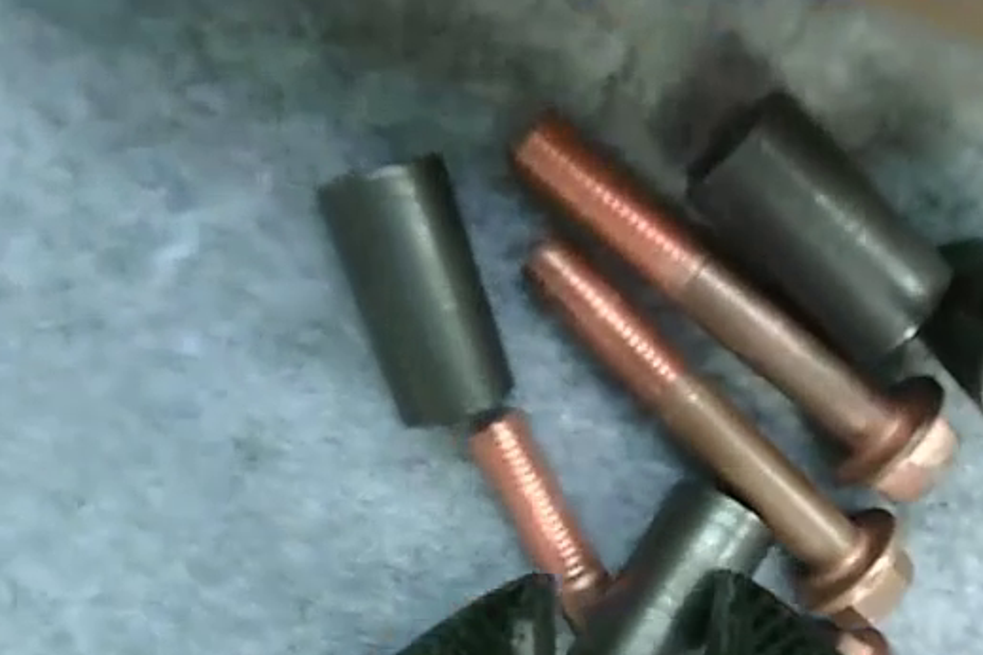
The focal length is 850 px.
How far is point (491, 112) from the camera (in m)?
0.114
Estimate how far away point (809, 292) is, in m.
0.110
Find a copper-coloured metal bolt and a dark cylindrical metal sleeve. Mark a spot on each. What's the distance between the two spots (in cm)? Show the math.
Copper-coloured metal bolt: at (898, 436), depth ~ 11.6 cm
Dark cylindrical metal sleeve: at (393, 218), depth ~ 10.6 cm
Difference in the image plane ~ 7.1 cm
Depth difference = 11.6 - 10.6 = 1.0 cm
Straight-line distance = sqrt(difference in the image plane**2 + depth difference**2) = sqrt(7.1**2 + 1.0**2) = 7.2 cm
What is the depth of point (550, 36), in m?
0.111
